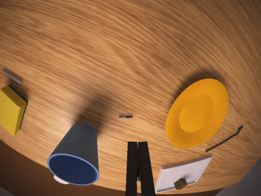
The plate at (197, 113): how much farther than the sponge at (11, 109) (millimetres)? No need to be exact.
Approximately 76 mm
So how far away from us is the cup at (79, 148) in this picture (millimetres)? No need to be exact.
Approximately 148 mm
Tell me the distance from the viewpoint to the spot at (30, 180). [millimetres] No need to be exact.
Approximately 1411 mm
Estimate the camera's range to the tray at (182, 172). [millimetres] No need to be exact.
Approximately 317 mm
I want to know how far the spot at (256, 51) is from the camera. [millimetres] No need to be exact.
Approximately 204 mm
